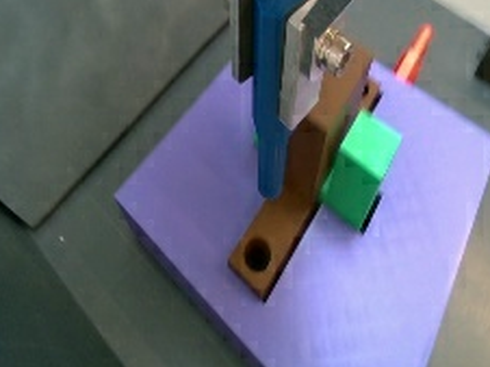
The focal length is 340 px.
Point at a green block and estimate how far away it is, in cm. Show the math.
Position in the image: (367, 153)
Edge pixels: (336, 159), (382, 179)
Apparent span = √((382 - 336)² + (179 - 159)²) = 50 px
Physical span ≈ 3.0 cm
Depth = focal length × physical span / apparent span = 340 × 3.0 / 50 = 20.4 cm
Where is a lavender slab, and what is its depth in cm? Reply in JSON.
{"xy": [347, 333], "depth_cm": 22.1}
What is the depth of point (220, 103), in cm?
30.8
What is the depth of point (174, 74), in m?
0.390
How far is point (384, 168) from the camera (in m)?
0.211
